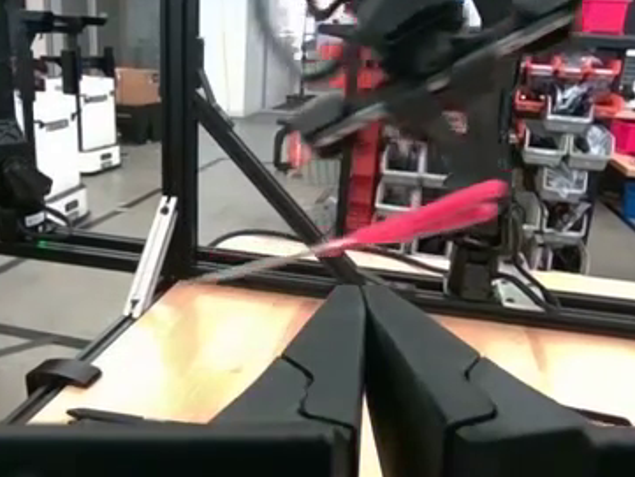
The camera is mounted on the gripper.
camera-to-point at (78,205) distance: 134 inches
depth at the point at (407,416): 3 inches
depth order the point at (560,245) vs the point at (591,393) - farther: The point at (560,245)
distance the point at (560,245) to the point at (329,337): 90 inches
viewer distance to the point at (542,111): 81 inches
